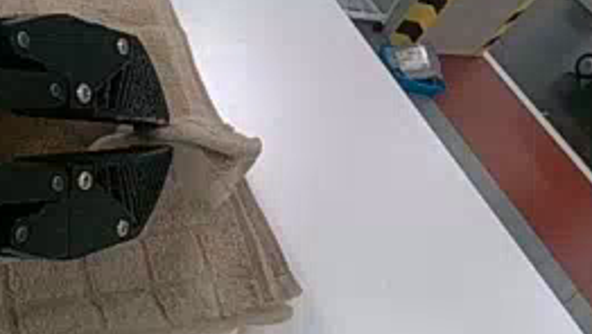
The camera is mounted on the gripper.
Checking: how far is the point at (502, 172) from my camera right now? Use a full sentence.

The distance between the lens and the point at (502, 172) is 215 cm.

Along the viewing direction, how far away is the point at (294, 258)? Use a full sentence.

The point at (294, 258) sits 30 cm from the camera.

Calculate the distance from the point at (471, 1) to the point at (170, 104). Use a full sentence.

The point at (471, 1) and the point at (170, 104) are 233 cm apart.

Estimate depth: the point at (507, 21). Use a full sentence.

Relative to the camera, the point at (507, 21) sits at a depth of 264 cm.

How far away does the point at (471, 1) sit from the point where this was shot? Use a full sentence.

From the viewpoint of this photo, the point at (471, 1) is 230 cm away.

